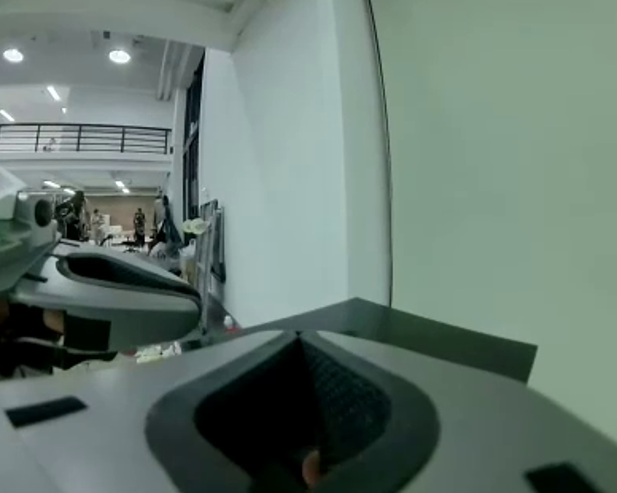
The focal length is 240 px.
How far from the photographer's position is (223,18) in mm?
1379

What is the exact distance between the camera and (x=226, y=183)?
1.793 m

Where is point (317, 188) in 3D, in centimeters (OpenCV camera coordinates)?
(3.5, -22.4, 91.0)

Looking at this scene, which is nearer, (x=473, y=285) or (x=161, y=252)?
(x=473, y=285)

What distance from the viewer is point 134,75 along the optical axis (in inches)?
177.65

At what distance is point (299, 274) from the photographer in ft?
3.497

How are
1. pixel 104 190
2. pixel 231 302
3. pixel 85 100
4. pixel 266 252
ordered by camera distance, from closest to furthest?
pixel 266 252, pixel 231 302, pixel 85 100, pixel 104 190

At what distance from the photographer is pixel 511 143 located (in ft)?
1.677

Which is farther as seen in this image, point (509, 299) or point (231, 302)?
point (231, 302)

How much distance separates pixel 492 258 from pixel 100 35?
7.196 m

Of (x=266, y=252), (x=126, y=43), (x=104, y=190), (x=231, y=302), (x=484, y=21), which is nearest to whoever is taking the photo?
(x=484, y=21)

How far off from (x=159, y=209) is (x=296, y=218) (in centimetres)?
560.3

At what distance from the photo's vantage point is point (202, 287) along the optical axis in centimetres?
199.5

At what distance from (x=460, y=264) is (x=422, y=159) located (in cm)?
36.3

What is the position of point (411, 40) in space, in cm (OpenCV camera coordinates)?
(39.8, -74.4, 66.4)

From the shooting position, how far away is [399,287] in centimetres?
88.0

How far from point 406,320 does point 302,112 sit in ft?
2.906

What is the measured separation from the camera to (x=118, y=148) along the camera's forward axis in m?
5.091

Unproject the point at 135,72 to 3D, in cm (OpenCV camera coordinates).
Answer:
(-462.6, -456.0, 448.1)

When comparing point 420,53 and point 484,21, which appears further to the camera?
point 420,53

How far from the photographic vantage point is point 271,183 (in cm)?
120.2

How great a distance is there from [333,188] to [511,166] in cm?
54.4

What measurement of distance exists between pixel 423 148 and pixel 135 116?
7554mm
